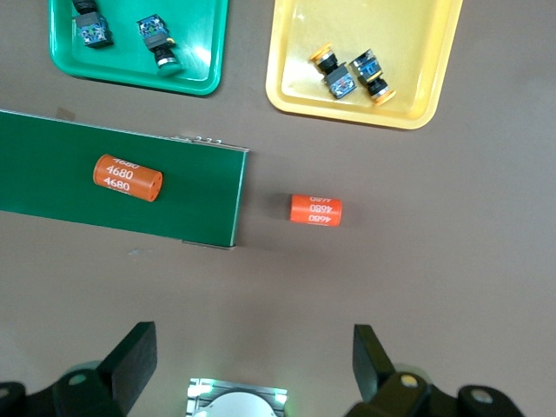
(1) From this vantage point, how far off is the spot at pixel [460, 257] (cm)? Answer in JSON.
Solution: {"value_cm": 61.0}
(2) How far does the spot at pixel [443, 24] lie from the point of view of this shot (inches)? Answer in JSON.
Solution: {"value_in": 19.3}
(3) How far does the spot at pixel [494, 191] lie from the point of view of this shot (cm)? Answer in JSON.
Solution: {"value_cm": 57.8}
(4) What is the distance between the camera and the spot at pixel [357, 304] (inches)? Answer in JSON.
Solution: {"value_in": 25.0}
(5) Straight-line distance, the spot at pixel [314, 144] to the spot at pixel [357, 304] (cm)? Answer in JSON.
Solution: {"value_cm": 31.0}
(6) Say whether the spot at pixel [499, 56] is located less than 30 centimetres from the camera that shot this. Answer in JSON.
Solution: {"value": false}
